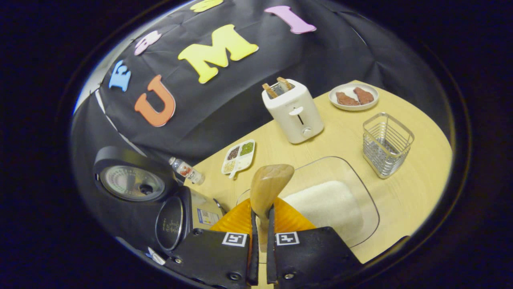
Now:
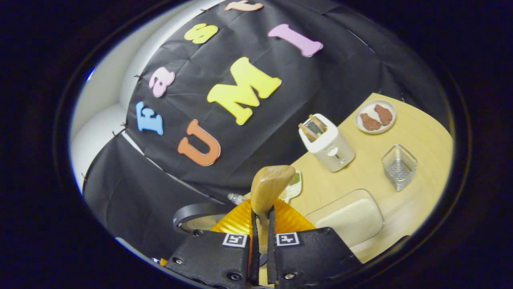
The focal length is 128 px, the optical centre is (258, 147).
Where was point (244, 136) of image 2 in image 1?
[203, 97]
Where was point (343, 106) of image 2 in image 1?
[320, 85]
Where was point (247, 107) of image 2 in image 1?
[214, 67]
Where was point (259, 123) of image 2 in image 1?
[222, 84]
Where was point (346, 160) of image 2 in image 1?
[312, 129]
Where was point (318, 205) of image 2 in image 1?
hidden
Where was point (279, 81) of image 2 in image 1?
[256, 47]
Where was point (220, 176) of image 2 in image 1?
[170, 140]
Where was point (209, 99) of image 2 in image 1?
[180, 56]
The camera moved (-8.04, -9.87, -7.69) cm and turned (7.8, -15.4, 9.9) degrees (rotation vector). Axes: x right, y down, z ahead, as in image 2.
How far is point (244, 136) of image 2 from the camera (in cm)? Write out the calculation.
Match in image 1: (203, 97)
Lens distortion: too large to triangulate
Estimated depth: about 74.4 cm
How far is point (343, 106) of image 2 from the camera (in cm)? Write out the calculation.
Match in image 1: (320, 85)
Lens distortion: too large to triangulate
Estimated depth: about 57.5 cm
